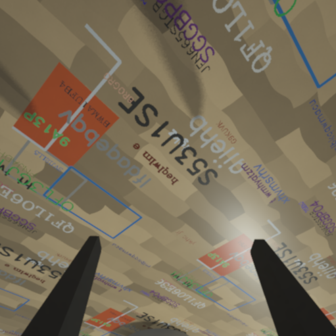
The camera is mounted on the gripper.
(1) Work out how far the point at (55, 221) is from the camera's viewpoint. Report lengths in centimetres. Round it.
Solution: It's roughly 19 centimetres from the lens.
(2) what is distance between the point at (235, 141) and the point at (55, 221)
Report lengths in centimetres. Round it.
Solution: Straight line: 17 centimetres.
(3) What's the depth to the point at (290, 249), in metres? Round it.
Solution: Roughly 0.22 metres.
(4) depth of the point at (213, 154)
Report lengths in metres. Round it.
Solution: I'd say 0.16 metres.
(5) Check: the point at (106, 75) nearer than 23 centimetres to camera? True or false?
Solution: true
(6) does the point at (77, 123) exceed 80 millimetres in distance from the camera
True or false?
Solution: true
